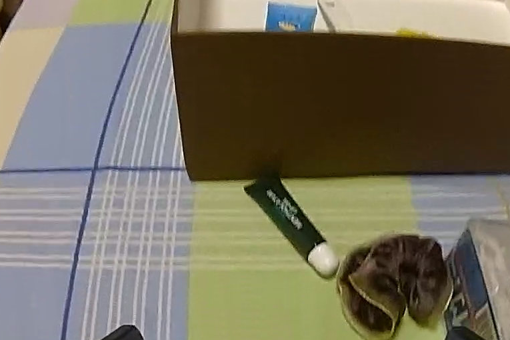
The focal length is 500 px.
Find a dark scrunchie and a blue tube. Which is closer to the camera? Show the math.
Dark scrunchie: at (391, 287), depth ≈ 25.3 cm
Blue tube: at (290, 17), depth ≈ 41.9 cm
Comparison: 25.3 < 41.9
Closer to the camera: dark scrunchie
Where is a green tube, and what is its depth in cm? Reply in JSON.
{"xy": [288, 217], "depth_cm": 30.4}
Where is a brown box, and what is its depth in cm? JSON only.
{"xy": [405, 107], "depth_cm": 28.4}
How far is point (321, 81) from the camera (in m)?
0.262
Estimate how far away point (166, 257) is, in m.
0.291
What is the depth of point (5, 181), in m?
0.310
